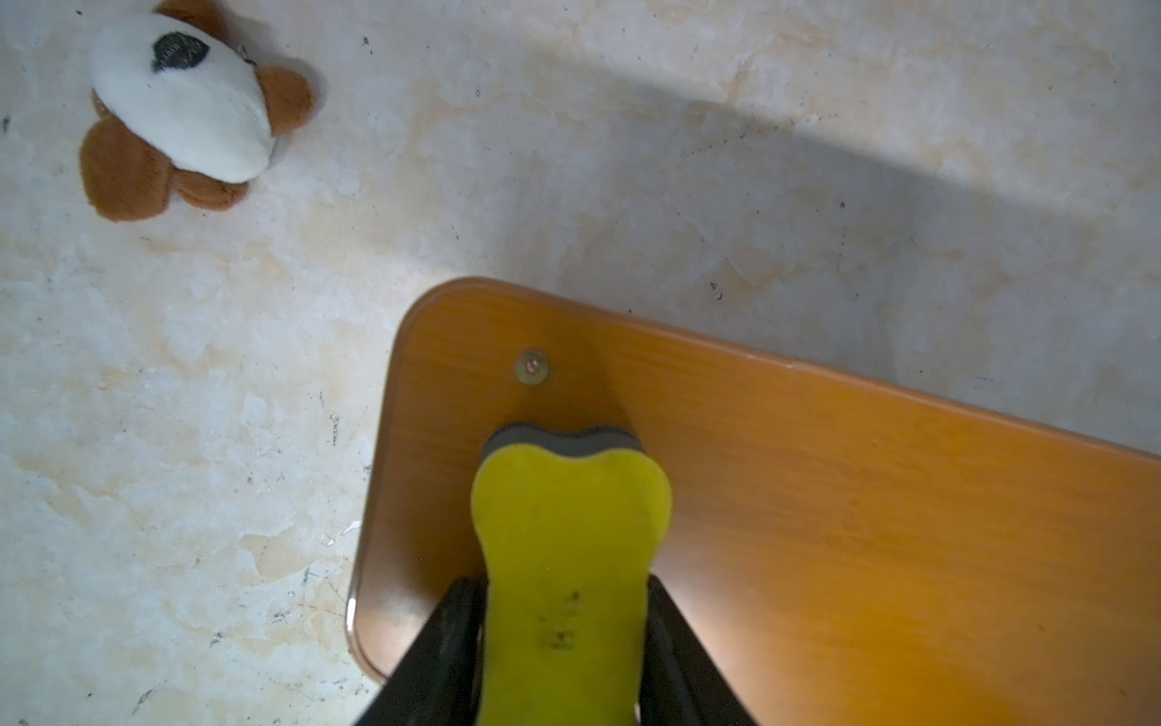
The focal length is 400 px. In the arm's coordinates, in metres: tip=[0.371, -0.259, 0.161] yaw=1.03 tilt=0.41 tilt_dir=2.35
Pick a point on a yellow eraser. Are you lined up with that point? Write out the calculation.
Yellow eraser: at (569, 521)
Where the gripper would land: (562, 594)
Error right in the image ≈ 0.000 m
Error up in the image ≈ 0.026 m
Image right, in the arm's axes = (cos(yaw), sin(yaw)) = (cos(1.03), sin(1.03)) = (0.515, 0.857)
Image up, in the arm's axes = (-sin(yaw), cos(yaw)) = (-0.857, 0.515)
Move = error right × image right + error up × image up = 0.000 × (0.515, 0.857) + 0.026 × (-0.857, 0.515) = (-0.022, 0.013) m
New position = tip + move = (0.371, -0.259) + (-0.022, 0.013) = (0.349, -0.246) m
Distance to move = √((-0.022)² + 0.013²) = 0.026 m
Lined up (within 0.02 m)? 0.026 ≥ 0.02, so no
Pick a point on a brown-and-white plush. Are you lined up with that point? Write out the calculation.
Brown-and-white plush: at (181, 108)
Where the gripper would land: (562, 594)
Error right in the image ≈ -0.156 m
Error up in the image ≈ 0.151 m
Image right, in the arm's axes = (cos(yaw), sin(yaw)) = (cos(1.03), sin(1.03)) = (0.515, 0.857)
Image up, in the arm's axes = (-sin(yaw), cos(yaw)) = (-0.857, 0.515)
Move = error right × image right + error up × image up = -0.156 × (0.515, 0.857) + 0.151 × (-0.857, 0.515) = (-0.210, -0.056) m
New position = tip + move = (0.371, -0.259) + (-0.210, -0.056) = (0.161, -0.315) m
Distance to move = √((-0.210)² + (-0.056)²) = 0.217 m
Lined up (within 0.02 m)? 0.217 ≥ 0.02, so no
